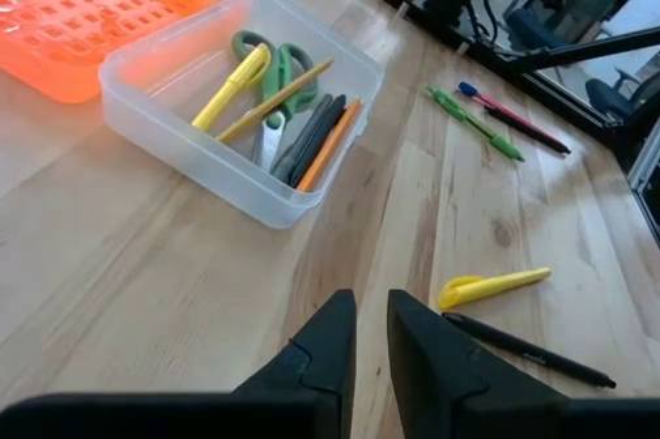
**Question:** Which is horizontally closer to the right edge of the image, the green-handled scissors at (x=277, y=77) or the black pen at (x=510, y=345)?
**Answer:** the black pen

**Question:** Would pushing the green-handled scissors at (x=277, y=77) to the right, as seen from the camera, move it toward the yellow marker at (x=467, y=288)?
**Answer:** yes

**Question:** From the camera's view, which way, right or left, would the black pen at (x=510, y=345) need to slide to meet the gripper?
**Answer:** left

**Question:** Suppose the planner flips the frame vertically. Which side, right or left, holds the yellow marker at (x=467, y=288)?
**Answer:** right

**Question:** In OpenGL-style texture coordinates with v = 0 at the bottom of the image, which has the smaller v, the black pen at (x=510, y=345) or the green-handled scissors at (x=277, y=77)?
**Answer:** the black pen

